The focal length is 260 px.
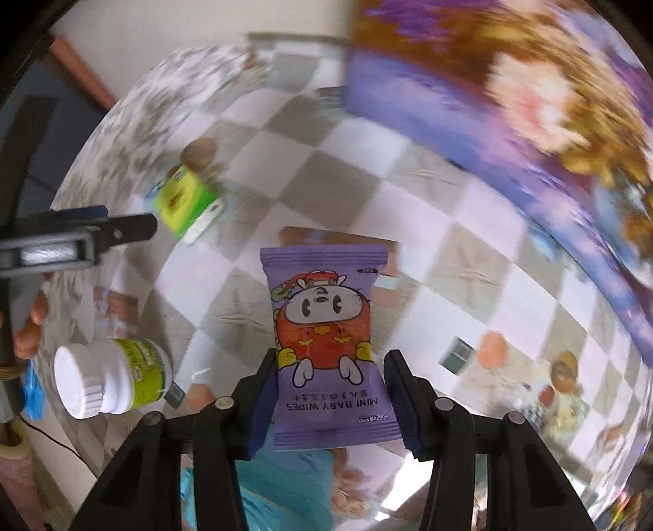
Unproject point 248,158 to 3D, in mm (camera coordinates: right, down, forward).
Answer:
(-71, -99, 213)

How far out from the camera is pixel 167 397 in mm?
173

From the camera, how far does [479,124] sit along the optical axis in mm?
150

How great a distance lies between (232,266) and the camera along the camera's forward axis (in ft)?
0.630

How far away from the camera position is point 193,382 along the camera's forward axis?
0.175m

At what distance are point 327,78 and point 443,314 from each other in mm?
263

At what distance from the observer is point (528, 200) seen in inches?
6.59

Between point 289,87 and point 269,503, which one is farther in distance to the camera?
point 289,87

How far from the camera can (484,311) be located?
0.167m

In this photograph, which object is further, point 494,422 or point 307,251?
point 307,251

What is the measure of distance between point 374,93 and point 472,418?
0.232 meters

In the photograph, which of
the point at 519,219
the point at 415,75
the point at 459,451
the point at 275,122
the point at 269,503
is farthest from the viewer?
the point at 275,122

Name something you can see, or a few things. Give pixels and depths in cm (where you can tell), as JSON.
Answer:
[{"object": "counter", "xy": [414, 160], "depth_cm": 19.8}, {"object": "white-capped plastic bottle", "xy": [112, 378]}]

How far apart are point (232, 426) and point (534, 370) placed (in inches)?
8.99

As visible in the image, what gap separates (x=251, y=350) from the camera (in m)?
0.177

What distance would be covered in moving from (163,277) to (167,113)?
0.233 metres

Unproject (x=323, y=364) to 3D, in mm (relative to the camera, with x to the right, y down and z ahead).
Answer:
(-1, 39, 96)

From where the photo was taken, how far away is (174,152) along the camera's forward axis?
0.747ft
